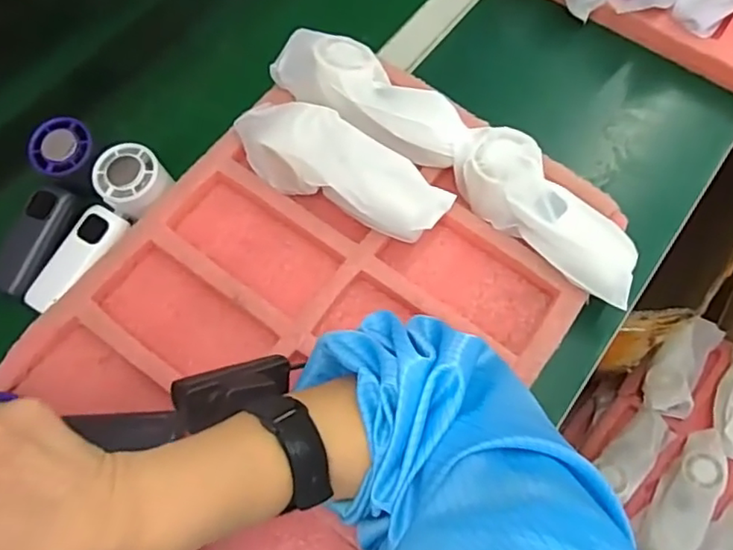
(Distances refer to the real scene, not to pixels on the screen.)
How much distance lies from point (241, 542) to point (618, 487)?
1.970ft

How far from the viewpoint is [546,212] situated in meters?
0.468

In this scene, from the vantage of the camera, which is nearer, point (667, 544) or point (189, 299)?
point (189, 299)

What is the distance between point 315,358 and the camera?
1.345ft

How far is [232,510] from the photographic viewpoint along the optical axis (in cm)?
30.9

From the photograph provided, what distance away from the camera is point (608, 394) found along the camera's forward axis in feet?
3.169

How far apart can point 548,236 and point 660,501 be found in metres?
0.566

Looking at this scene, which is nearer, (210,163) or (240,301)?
(240,301)

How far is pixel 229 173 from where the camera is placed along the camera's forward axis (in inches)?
20.35

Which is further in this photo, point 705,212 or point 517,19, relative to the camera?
point 705,212

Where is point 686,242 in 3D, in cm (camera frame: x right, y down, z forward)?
(44.7, -4.5, 81.6)

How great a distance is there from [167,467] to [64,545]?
0.055m

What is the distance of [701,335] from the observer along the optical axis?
0.914 m

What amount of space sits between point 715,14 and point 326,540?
1.934 feet

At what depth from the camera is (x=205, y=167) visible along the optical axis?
0.520 meters

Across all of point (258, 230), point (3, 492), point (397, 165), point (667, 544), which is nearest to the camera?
point (3, 492)

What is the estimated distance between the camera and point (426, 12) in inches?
24.76

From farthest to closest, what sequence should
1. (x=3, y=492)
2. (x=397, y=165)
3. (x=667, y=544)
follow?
(x=667, y=544) → (x=397, y=165) → (x=3, y=492)

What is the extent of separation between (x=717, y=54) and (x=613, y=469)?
1.821 ft

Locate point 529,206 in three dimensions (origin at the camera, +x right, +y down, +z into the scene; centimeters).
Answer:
(12.9, -5.4, 46.4)

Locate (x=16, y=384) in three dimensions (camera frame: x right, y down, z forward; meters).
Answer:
(-0.266, 0.083, 0.458)

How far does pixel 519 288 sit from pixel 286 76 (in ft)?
0.908

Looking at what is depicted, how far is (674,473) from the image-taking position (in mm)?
831
